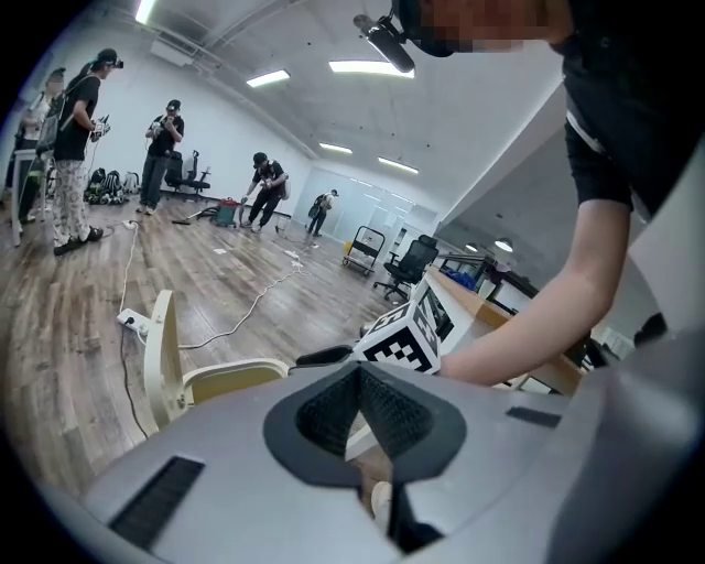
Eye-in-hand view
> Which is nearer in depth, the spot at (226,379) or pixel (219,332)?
It looks like the spot at (226,379) is nearer.
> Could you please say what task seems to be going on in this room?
Several people wearing headgear seem to be using hand-held devices in an open room, perhaps to record demonstrations, though the exact task isn't clear.
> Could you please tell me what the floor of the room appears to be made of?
The floor appears to be made of wood or wood-look planks.
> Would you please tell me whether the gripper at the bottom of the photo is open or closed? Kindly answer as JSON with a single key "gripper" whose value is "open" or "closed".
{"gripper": "open"}
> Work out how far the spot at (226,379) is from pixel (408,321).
About 41.2 cm, straight-line.
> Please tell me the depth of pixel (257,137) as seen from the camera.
Looks like 348.4 cm.
